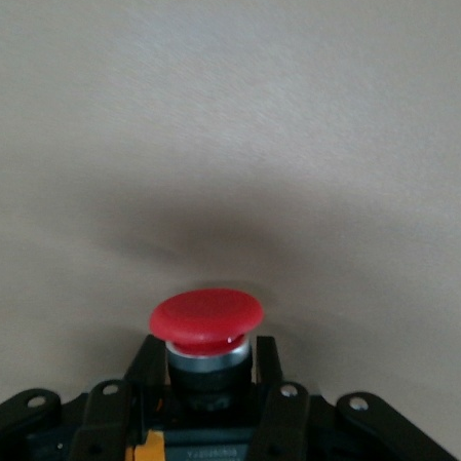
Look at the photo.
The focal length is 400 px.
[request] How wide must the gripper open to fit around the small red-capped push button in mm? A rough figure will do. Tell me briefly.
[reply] Somewhere near 37 mm.
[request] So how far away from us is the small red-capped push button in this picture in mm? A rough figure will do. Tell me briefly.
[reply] It's 132 mm away.
